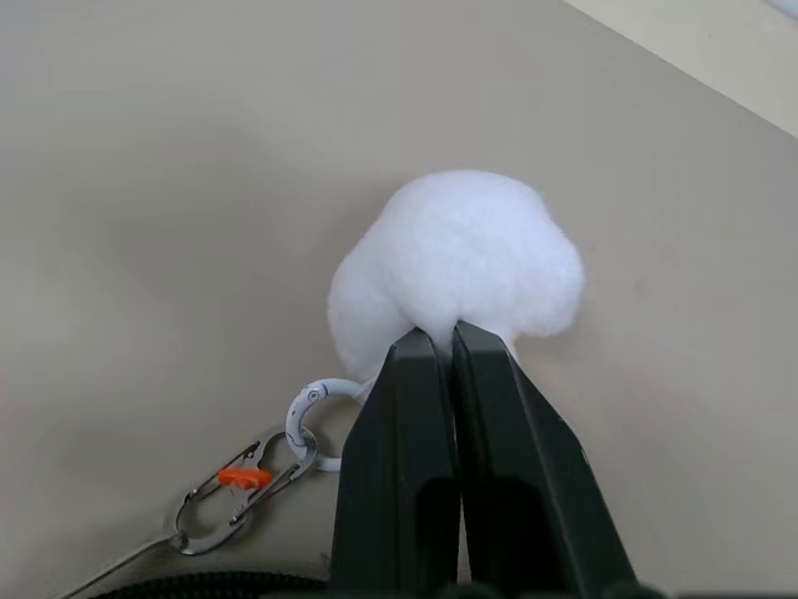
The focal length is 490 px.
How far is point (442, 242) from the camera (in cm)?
9.9
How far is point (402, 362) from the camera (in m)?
0.074
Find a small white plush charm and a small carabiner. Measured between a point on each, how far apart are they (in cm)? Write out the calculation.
Small white plush charm: pixel (466, 243), depth ≈ 9.9 cm
Small carabiner: pixel (251, 456), depth ≈ 11.3 cm
Difference across the image ≈ 6.8 cm
Depth difference = 11.3 - 9.9 = 1.4 cm
Distance = √(difference across the image² + depth difference²) = √(6.8² + 1.4²) = 6.9 cm
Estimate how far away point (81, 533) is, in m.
0.103
